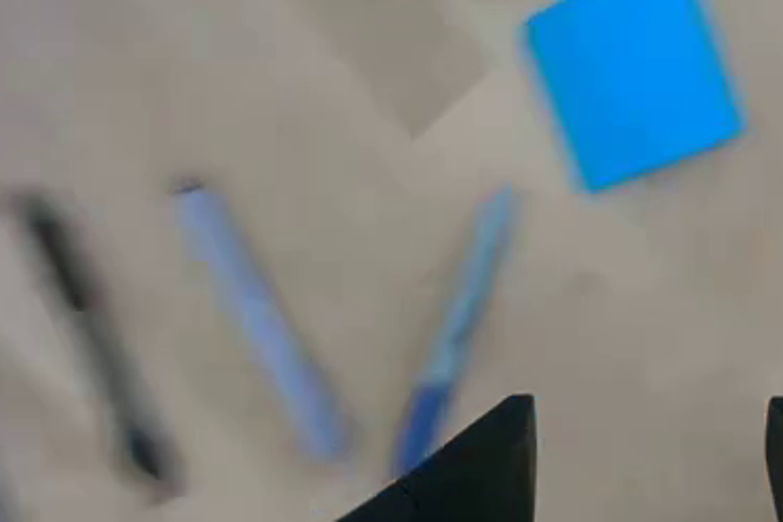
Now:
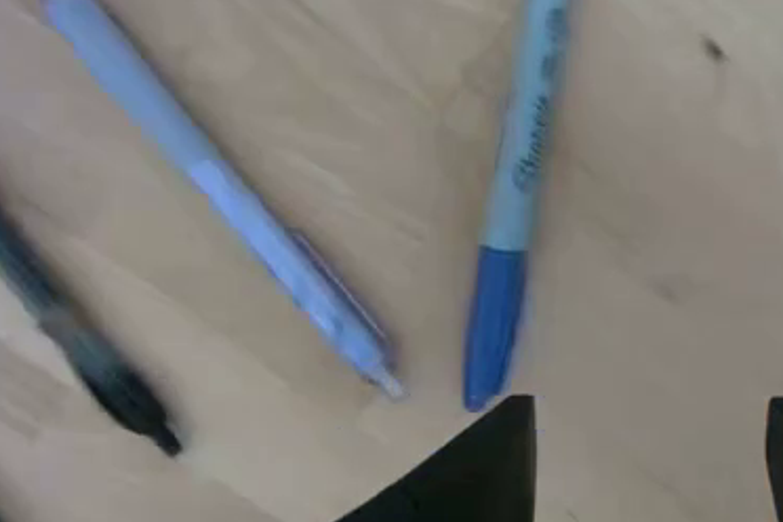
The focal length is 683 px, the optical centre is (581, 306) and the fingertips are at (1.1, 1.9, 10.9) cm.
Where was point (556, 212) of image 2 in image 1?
[478, 360]
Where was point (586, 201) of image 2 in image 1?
[501, 356]
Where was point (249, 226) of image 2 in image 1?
[269, 343]
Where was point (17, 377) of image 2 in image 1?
[60, 431]
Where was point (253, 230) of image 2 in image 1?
[271, 346]
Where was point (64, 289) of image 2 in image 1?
[122, 369]
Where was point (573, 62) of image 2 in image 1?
[500, 279]
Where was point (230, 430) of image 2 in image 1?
[216, 485]
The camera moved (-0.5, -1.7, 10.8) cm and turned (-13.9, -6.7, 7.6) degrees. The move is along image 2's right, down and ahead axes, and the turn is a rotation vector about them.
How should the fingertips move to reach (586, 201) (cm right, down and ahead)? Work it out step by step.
Match in image 1: (501, 356)
Lens distortion: small, but the parallax is too slight for a reliable depth
Estimated depth: about 19.0 cm
Right of the camera = (x - centre x) * depth / focal length = (586 - 581) * 19.0 / 683 = 0.1 cm
Down from the camera = (y - centre y) * depth / focal length = (201 - 306) * 19.0 / 683 = -2.9 cm
From the fingertips = (right, down, depth) - fingertips = (0.1, -2.9, 19.0) - (1.1, 1.9, 10.9) = (-1.0, -4.8, 8.1) cm
Between the fingers? no
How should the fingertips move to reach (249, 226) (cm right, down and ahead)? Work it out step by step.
Match in image 1: (269, 343)
Lens distortion: small
Without the rotation = (269, 343) rotated by (13.9, 6.7, -7.6) degrees = (355, 213)
Disparity in x = 355 - 249 = 106 px
Pixels from centre = 355 - 581 = -226 px
Depth = (focal length * move right - pixels from centre * move ahead) / disparity = (683 * (-0.5) - (-226) * 10.8) / 106 = (-341.5 - (-2440.8)) / 106 = 2099.3 / 106 = 19.8 cm
Right of the camera = (x - centre x) * depth / focal length = (249 - 581) * 19.8 / 683 = -9.6 cm
Down from the camera = (y - centre y) * depth / focal length = (226 - 306) * 19.8 / 683 = -2.3 cm
From the fingertips = (right, down, depth) - fingertips = (-9.6, -2.3, 19.8) - (1.1, 1.9, 10.9) = (-10.7, -4.2, 8.9) cm
Between the fingers? no
